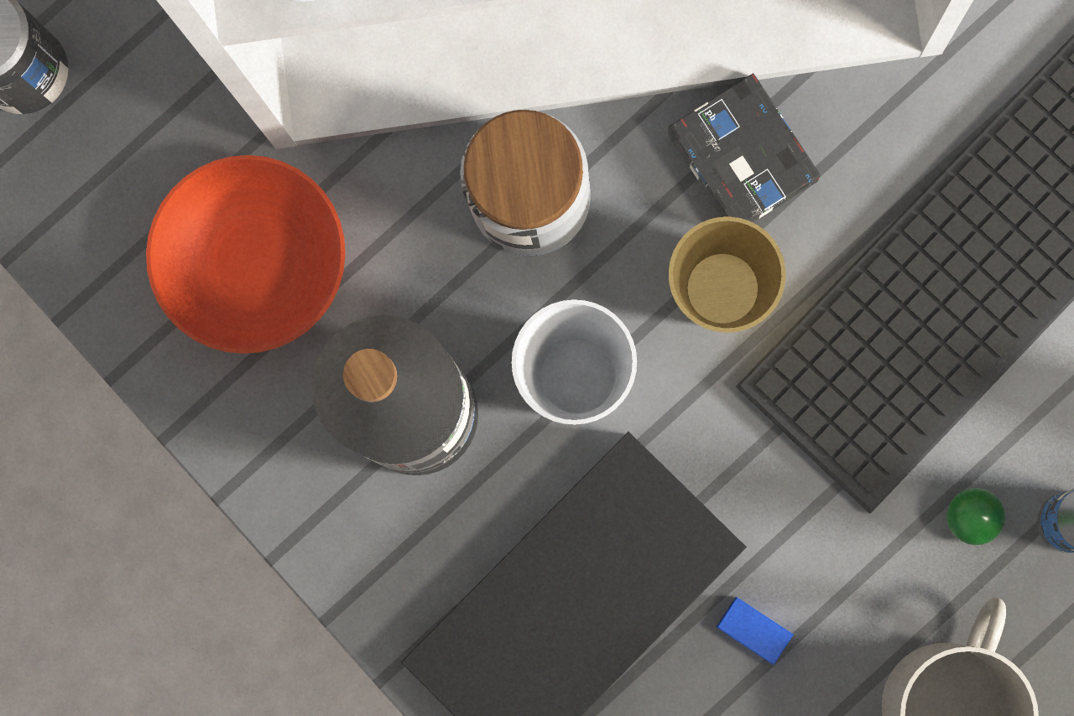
Operator: What's the 3D distance the ball located at (976, 516) to the bottle located at (394, 396)? (in cm)
Robot: around 45 centimetres
Operator: Is it the cup located at (727, 274) or the bottle located at (394, 396) that's farther from the camera?
Robot: the cup
Operator: Depth estimate for the ball located at (976, 516), please. (in cm)
Robot: around 160 centimetres
Operator: From this vantage point, how far off is pixel (868, 363)? (in cm)
Robot: around 164 centimetres
Operator: Distance of pixel (897, 284) from the lens? (in cm)
Robot: around 164 centimetres
Operator: What is the true 3D distance from pixel (232, 109) to the cup located at (727, 274)? (in cm)
Robot: around 38 centimetres
Operator: In terms of distance to the camera, which is greater: pixel (357, 678) or pixel (760, 669)?
Robot: pixel (357, 678)
